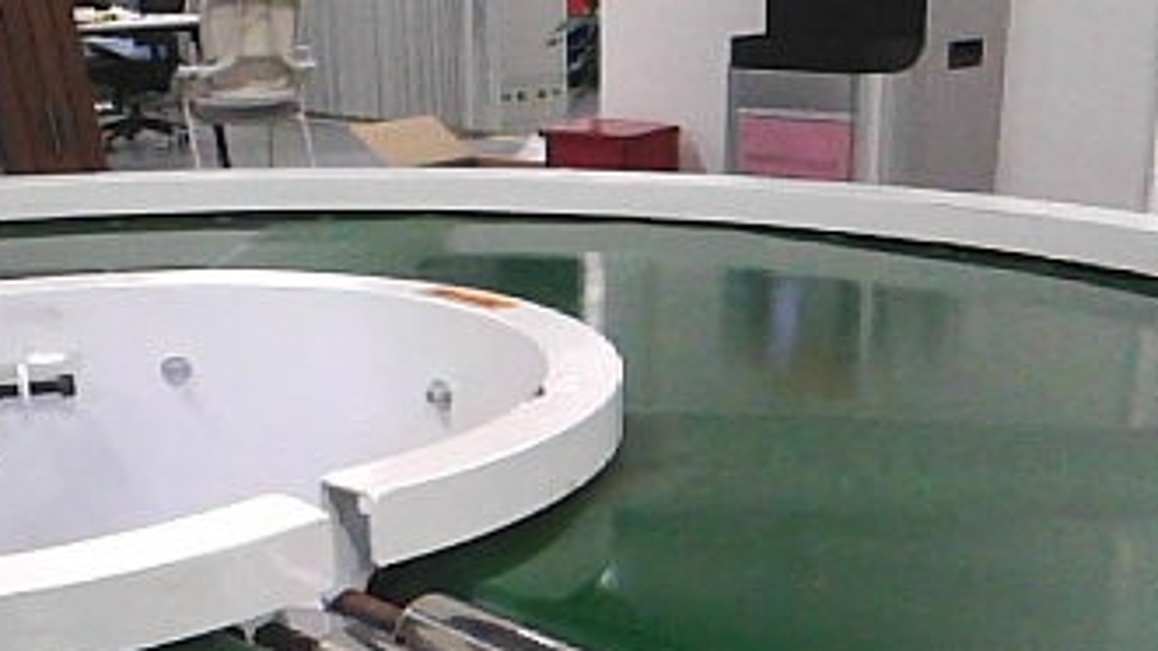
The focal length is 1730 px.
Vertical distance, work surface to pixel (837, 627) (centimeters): 0.0
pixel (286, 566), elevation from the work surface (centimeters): 2.5
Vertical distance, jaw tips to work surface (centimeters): 18.7
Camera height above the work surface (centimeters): 25.6
